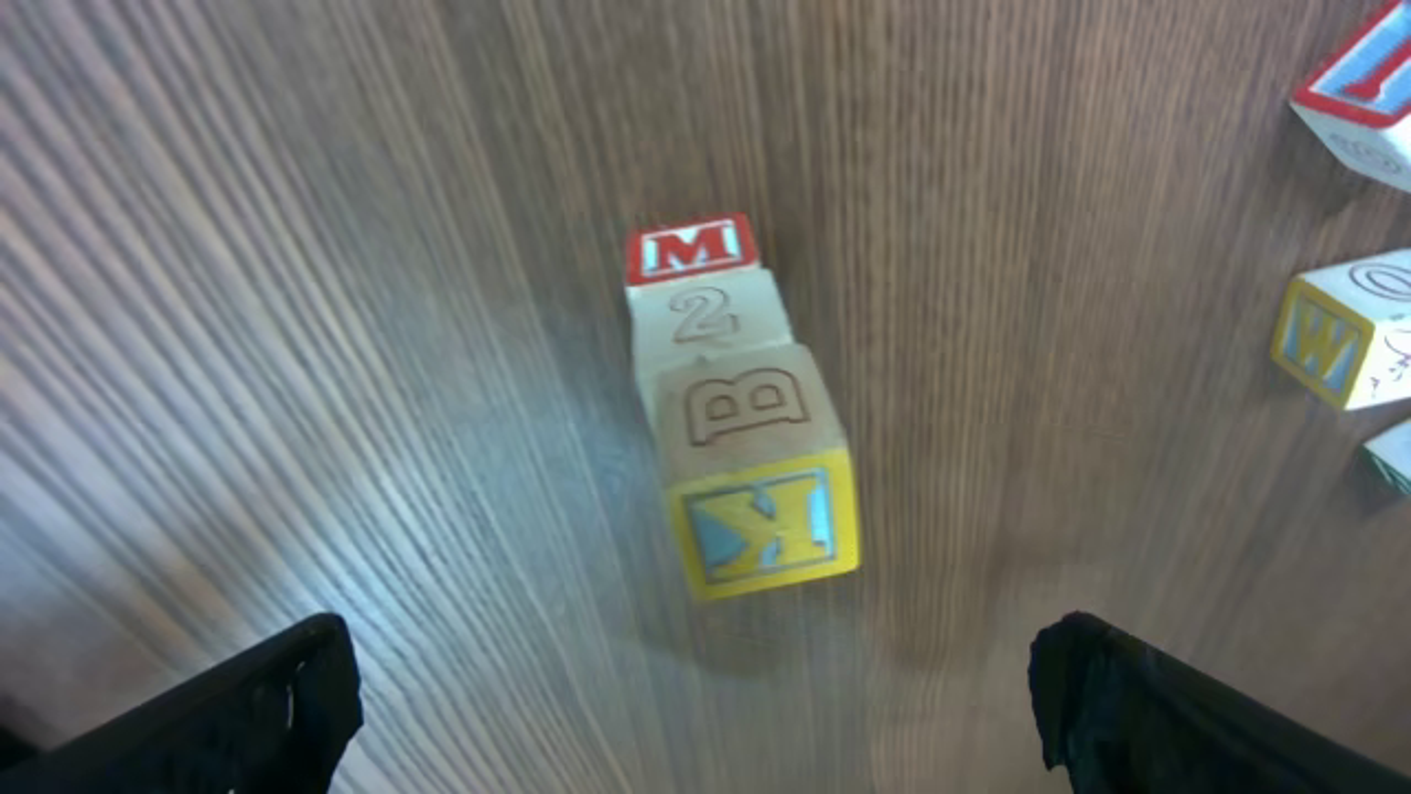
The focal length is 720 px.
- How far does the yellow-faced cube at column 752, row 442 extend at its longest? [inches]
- 1.6 in.
